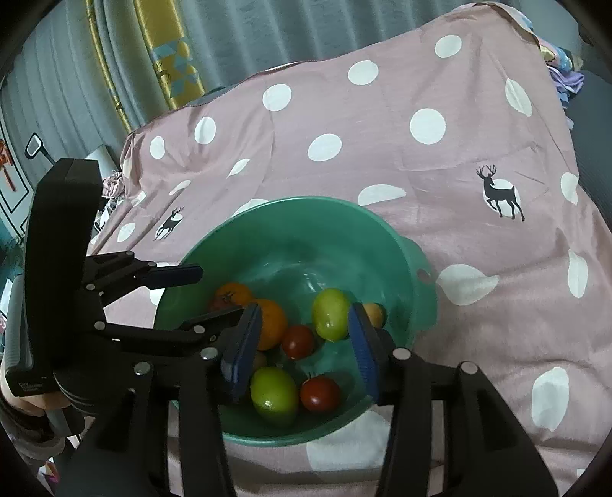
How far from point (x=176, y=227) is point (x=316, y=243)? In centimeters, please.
30.9cm

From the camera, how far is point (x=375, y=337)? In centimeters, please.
8.8cm

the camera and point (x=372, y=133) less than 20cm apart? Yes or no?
no

